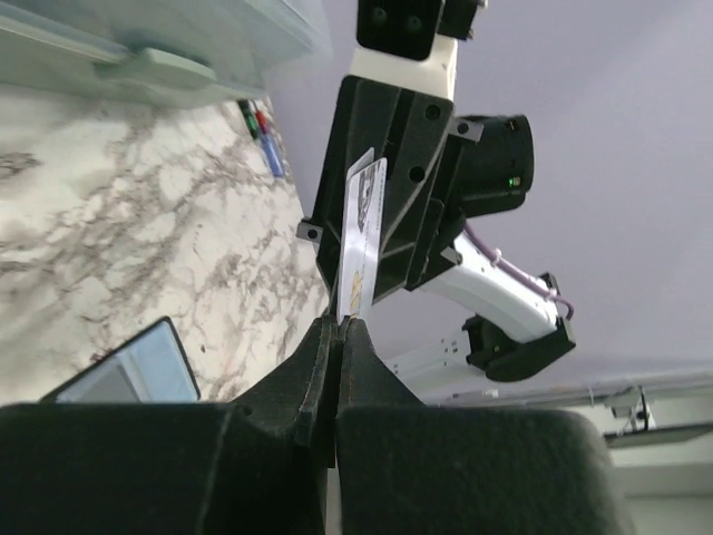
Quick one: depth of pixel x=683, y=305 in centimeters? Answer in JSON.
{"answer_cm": 84.3}

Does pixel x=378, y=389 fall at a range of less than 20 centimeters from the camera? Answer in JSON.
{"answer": true}

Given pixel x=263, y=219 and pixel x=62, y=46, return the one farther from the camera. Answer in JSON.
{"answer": "pixel x=263, y=219"}

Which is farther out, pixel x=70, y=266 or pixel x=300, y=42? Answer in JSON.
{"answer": "pixel x=300, y=42"}

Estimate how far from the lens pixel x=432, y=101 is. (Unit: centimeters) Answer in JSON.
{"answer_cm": 21.4}

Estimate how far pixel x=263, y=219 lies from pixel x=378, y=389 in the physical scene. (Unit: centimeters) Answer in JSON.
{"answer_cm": 68.4}

